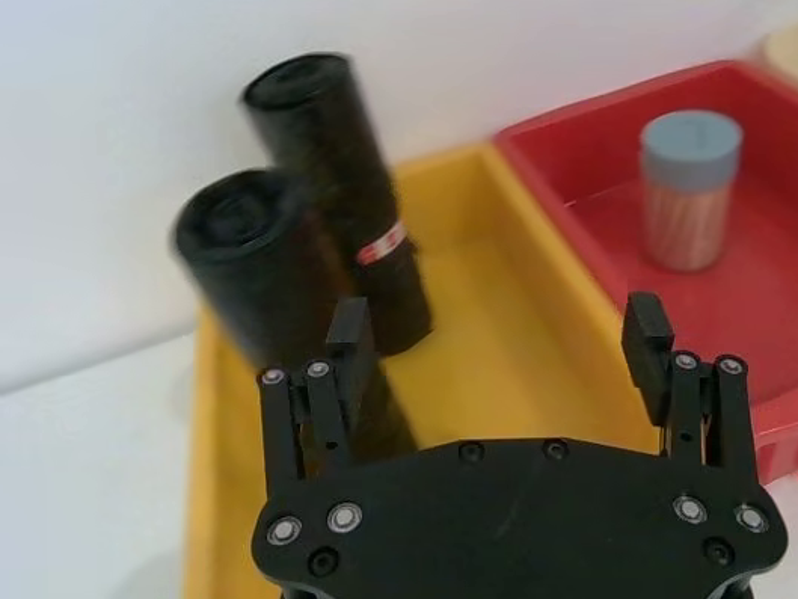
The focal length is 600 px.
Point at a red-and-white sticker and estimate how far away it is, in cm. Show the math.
Position in the image: (389, 240)
Edge pixels: (359, 263), (404, 228)
Size in the image = sqrt((404 - 359)**2 + (263 - 228)**2) = 57 px
Real size ~ 2.8 cm
Distance = focal length * real size / size in the image = 600 * 2.8 / 57 = 29.5 cm
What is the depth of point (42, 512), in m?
0.286
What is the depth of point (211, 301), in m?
0.182
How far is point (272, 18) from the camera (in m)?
0.298
